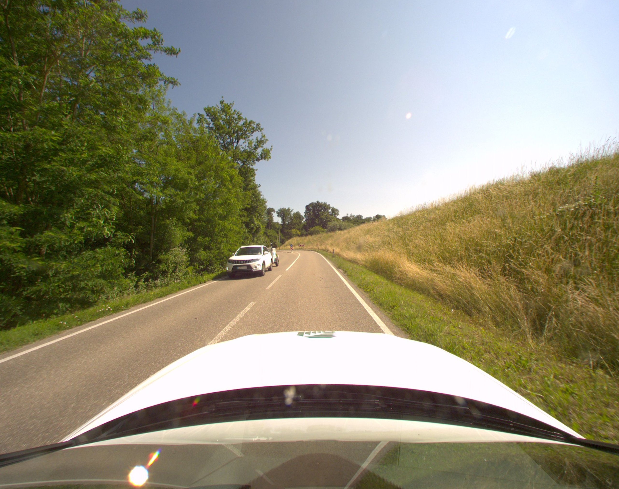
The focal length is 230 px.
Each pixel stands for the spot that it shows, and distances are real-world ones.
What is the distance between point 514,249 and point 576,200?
2176mm

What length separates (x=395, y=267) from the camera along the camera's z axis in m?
9.84

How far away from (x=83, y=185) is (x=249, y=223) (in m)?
25.6

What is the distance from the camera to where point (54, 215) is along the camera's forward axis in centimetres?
660

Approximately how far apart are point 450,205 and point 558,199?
7.36 meters

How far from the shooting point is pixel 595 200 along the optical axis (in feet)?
18.7

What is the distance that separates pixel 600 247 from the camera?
4750 millimetres

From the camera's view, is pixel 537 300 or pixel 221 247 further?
pixel 221 247

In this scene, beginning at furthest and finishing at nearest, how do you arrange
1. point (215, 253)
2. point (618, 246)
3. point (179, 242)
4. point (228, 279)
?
point (215, 253), point (179, 242), point (228, 279), point (618, 246)

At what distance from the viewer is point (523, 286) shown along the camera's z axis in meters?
5.03

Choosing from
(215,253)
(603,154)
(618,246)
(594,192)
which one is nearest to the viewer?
(618,246)

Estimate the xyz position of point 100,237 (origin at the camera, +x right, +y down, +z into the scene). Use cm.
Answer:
(-616, -22, 699)

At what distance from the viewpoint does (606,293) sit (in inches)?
148

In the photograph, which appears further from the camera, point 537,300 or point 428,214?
point 428,214

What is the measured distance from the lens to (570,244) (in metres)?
5.08

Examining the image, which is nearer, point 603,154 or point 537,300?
point 537,300

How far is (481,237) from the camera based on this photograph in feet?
24.4

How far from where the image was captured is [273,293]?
7.36m

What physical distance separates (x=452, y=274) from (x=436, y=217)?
9.80 metres

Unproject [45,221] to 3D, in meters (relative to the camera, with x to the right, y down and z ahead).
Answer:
(-8.02, -0.68, 7.20)

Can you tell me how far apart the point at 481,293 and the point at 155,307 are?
8.02m

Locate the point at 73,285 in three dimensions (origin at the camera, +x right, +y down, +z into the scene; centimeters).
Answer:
(-809, 137, 812)

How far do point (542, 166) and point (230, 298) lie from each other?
1279 centimetres
